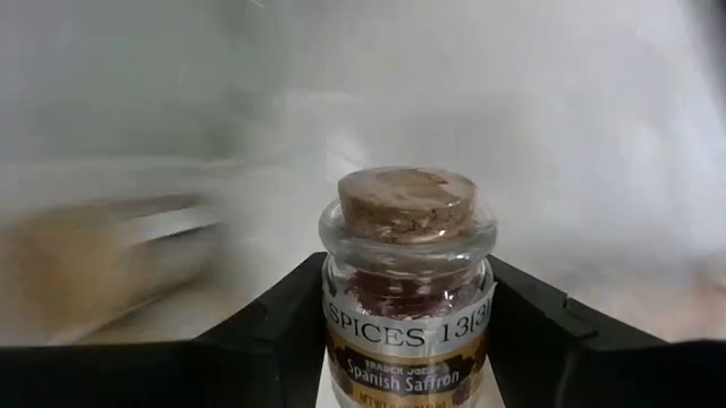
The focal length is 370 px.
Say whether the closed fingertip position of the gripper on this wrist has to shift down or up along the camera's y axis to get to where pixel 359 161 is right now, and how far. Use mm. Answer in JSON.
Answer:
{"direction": "up", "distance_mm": 48}

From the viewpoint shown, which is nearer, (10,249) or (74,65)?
(10,249)

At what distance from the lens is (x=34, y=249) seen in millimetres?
140

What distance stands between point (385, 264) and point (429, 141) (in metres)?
0.189

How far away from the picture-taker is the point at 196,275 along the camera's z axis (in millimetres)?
255

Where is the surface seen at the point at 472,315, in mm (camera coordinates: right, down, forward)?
(20, 22, 73)

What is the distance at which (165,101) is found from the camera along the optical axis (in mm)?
247

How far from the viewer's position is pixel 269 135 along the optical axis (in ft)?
0.817

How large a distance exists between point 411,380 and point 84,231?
0.162 metres

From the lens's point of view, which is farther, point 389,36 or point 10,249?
point 389,36

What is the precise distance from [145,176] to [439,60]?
21.4 cm

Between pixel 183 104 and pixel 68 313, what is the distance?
153 millimetres

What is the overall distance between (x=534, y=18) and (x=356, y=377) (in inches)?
10.02

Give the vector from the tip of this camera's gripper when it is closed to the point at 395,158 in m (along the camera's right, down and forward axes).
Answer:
(0.006, -0.050, 0.141)

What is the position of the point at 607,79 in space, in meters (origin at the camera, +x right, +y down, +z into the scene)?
(0.158, -0.084, 0.244)

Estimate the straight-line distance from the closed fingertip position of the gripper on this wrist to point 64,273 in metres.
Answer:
0.133

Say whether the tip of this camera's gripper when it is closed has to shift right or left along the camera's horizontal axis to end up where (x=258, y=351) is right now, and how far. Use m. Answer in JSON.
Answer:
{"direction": "left", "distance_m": 0.027}

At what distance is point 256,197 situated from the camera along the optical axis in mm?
253

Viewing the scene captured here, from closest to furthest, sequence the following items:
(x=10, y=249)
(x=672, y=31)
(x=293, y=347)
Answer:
1. (x=293, y=347)
2. (x=10, y=249)
3. (x=672, y=31)

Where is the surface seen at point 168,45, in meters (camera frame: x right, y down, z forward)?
(-0.135, -0.106, 0.244)

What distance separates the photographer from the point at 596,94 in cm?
24.5

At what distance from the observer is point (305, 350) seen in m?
0.074

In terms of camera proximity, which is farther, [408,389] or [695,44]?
[695,44]

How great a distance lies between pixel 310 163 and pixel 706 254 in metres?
0.281

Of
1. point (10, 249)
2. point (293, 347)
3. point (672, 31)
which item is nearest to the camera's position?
point (293, 347)

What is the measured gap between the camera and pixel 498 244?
0.836 ft

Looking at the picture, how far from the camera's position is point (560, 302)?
7.3cm
